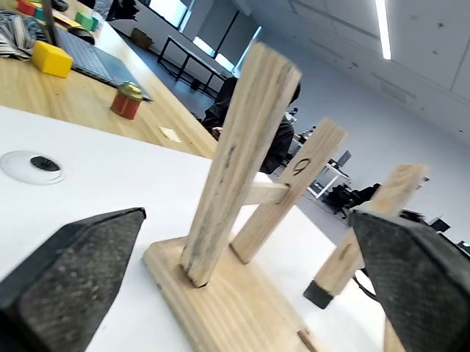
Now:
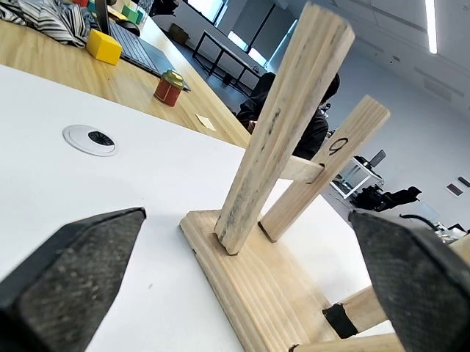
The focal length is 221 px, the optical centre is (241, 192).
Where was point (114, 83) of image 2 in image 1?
[64, 97]
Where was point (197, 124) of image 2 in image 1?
[159, 137]
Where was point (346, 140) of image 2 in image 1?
[308, 160]
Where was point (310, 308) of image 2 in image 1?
[284, 331]
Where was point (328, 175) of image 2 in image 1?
[295, 194]
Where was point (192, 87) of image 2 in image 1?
[154, 97]
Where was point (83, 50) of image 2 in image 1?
[27, 64]
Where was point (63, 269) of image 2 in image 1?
on the gripper
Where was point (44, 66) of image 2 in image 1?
out of view
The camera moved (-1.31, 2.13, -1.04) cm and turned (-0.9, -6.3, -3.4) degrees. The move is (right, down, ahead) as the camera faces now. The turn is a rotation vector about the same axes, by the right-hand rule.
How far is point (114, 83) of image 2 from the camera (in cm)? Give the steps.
Match in image 1: (64, 97)
Lens distortion: small
Corrected for the turn = (64, 97) rotated by (0.9, 6.3, 3.4) degrees = (105, 91)
Parallax in x = 105 - 114 = -9 px, too small to triangulate
Depth by eye ≈ 46.2 cm
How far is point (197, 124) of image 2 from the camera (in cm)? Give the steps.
Match in image 1: (159, 137)
Lens distortion: small
Corrected for the turn = (159, 137) rotated by (0.9, 6.3, 3.4) degrees = (189, 131)
Parallax in x = 189 - 197 = -8 px, too small to triangulate
Depth by eye ≈ 58.2 cm
